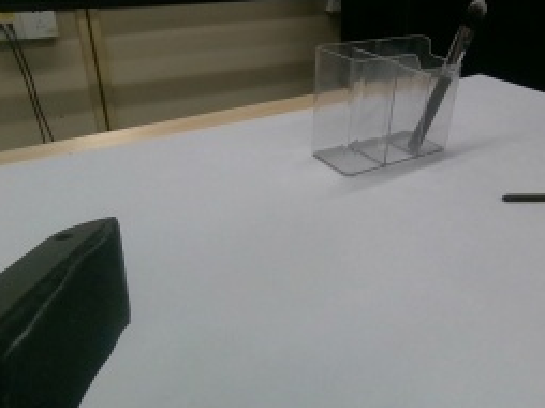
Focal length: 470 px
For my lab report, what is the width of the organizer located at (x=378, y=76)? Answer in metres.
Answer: 0.131m.
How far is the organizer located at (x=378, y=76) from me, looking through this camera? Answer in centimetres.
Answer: 37.3cm.
